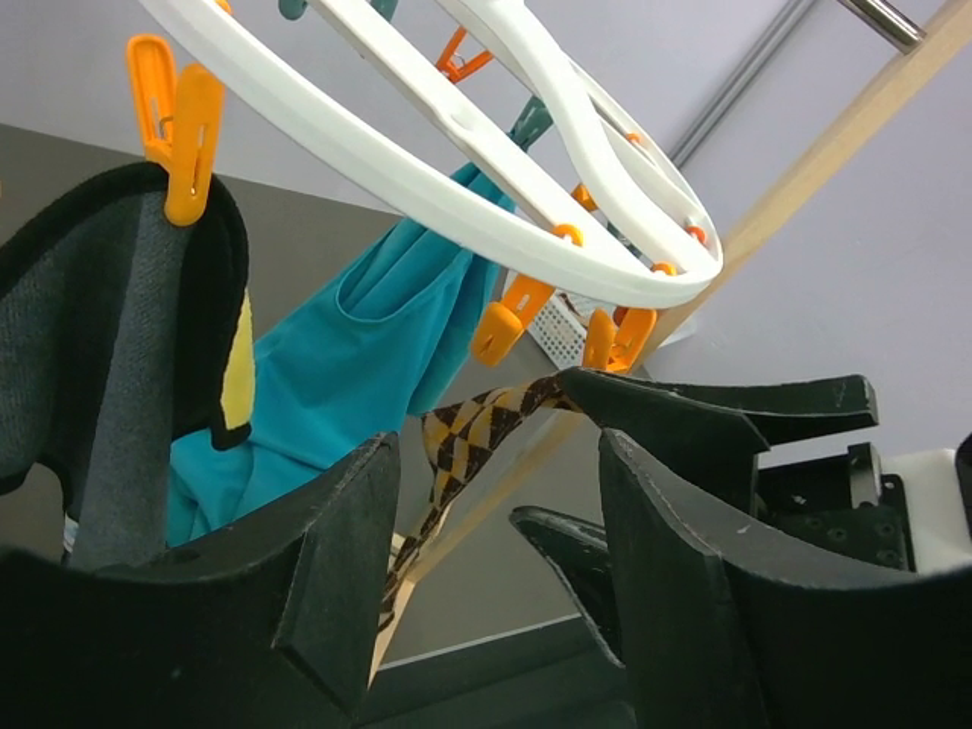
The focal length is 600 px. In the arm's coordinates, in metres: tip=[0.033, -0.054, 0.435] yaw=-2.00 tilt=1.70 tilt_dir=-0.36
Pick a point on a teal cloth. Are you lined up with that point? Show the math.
Teal cloth: pixel (372, 350)
Going straight down, the gripper lands: below the picture
Gap right in the picture: about 0.012 m
Gap up in the picture: about 0.316 m
Picture right, in the arm's axes = (cos(yaw), sin(yaw)) = (cos(-2.00), sin(-2.00)) = (-0.416, -0.909)
Picture up, in the arm's axes = (-sin(yaw), cos(yaw)) = (0.909, -0.416)
Move = gap right * picture right + gap up * picture up = 0.012 * (-0.416, -0.909) + 0.316 * (0.909, -0.416) = (0.282, -0.142) m
Target = tip + move = (0.033, -0.054) + (0.282, -0.142) = (0.315, -0.196) m
Distance to move = sqrt(0.282^2 + (-0.142)^2) = 0.316 m
Lined up (within 0.02 m)? 0.316 >= 0.02, so no
